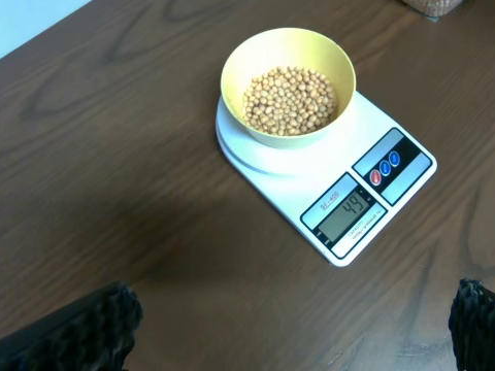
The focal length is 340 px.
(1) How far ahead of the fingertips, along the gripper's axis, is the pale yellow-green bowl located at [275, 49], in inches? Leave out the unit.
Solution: 11.1
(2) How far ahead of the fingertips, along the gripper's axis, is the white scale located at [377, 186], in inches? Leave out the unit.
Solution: 8.7
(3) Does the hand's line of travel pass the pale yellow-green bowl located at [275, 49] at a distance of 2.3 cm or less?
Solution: no
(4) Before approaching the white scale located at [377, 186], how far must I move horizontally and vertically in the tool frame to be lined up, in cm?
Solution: right: 7.8, then down: 7.2
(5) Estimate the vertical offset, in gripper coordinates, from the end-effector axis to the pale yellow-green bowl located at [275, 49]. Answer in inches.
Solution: up: 1.9
